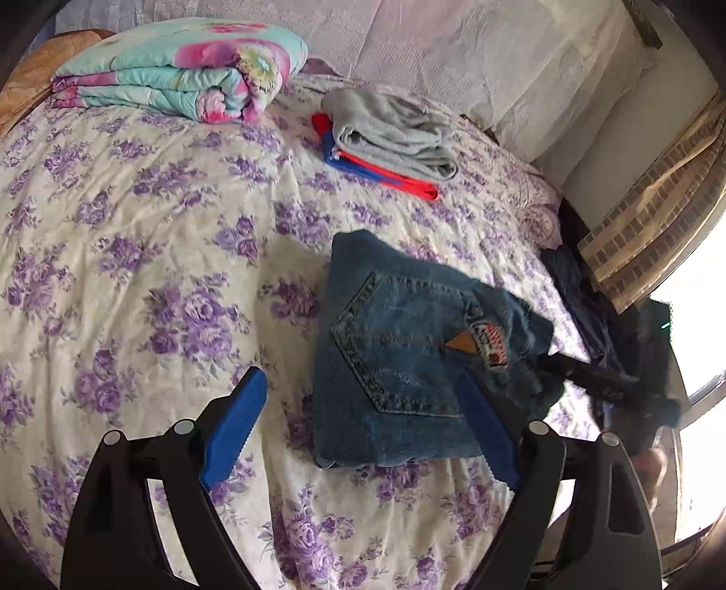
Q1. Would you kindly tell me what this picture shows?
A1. It shows a black gripper with blue pads in front of folded denim on a floral-covered bed, with other folded fabrics behind.

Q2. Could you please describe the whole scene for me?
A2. A pair of folded blue jeans lies on a bed covered with a purple floral sheet, between the jaws of a gripper. Further back are a small stack of grey, red and blue folded clothes and a folded aqua and pink floral blanket. On the right are a patterned curtain, a bright window and part of another black device with a hand near it.

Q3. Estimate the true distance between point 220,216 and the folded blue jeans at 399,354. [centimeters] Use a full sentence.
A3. The folded blue jeans at 399,354 lies at a distance from point 220,216 of about 18.7 cm.

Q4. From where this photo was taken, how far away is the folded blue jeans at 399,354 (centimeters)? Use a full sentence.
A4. The estimated depth of the folded blue jeans at 399,354 from the camera is 18.1 cm.

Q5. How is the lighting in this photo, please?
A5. Daylight, with an overexposed window at right

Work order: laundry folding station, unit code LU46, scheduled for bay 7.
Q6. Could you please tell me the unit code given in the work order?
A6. The unit code is LU46.

